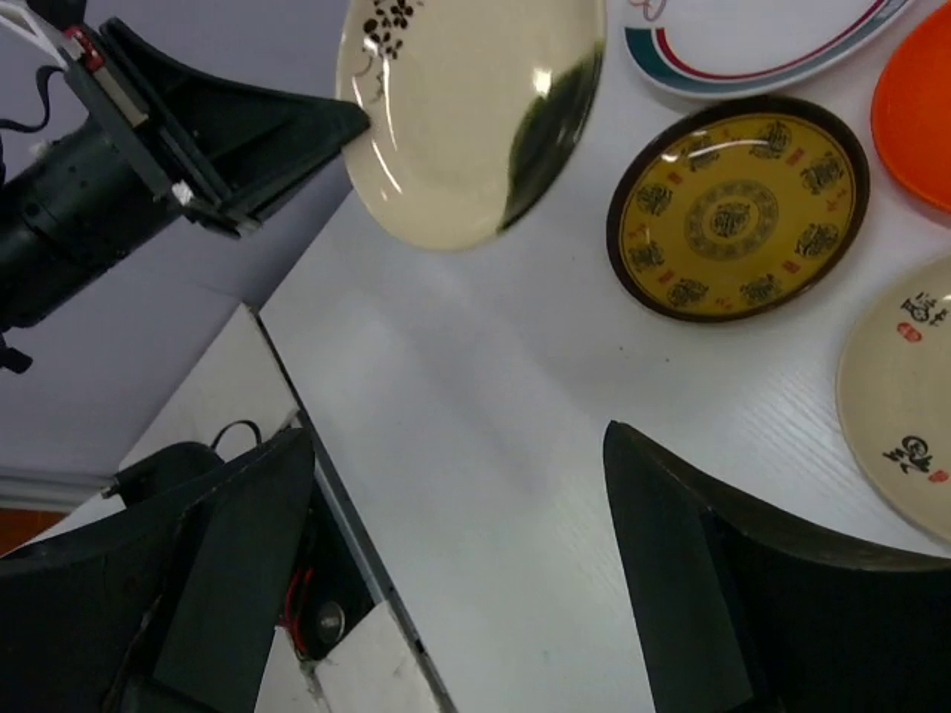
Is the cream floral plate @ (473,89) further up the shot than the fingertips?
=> Yes.
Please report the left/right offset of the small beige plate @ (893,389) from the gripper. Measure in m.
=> 0.212 m right, approximately.
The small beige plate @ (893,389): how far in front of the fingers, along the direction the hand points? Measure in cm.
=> The small beige plate @ (893,389) is 9.2 cm ahead.
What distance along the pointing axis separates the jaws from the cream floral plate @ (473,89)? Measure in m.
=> Roughly 0.172 m.
